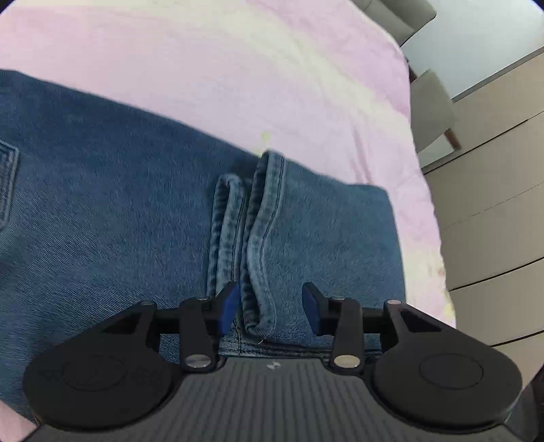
[request] how far is it the point at <260, 145> to the point at <437, 291>
Use centimetres. Use a full sentence.
[reply] The direct distance between the point at <260, 145> and the point at <437, 291> works out to 55.8 centimeters.
[request] Give me the range from the camera to the pink sheet at <237, 68>. Use centimetres. Use a full sentence.
[reply] Looking through the camera, the pink sheet at <237, 68> is about 34.7 centimeters away.
[request] Depth check: is the point at <436, 181> in front of the point at <437, 291> from the camera's point of view? Write 1 for yes and 0 for no.
[reply] 0
[request] So how far away from us is the point at <363, 35> in this picture, in centimetres? Use a full sentence.
[reply] The point at <363, 35> appears at a camera distance of 69.0 centimeters.
[request] which of the point at <414, 67> and the point at <260, 145> does the camera see from farther away
Use a full sentence.
[reply] As for the point at <414, 67> and the point at <260, 145>, the farther away is the point at <414, 67>.
[request] What distance is there between the point at <363, 35> and the pink sheet at <237, 68>, in centimetres? Use a full sentence.
[reply] The vector from the point at <363, 35> to the pink sheet at <237, 68> has a length of 67.4 centimeters.
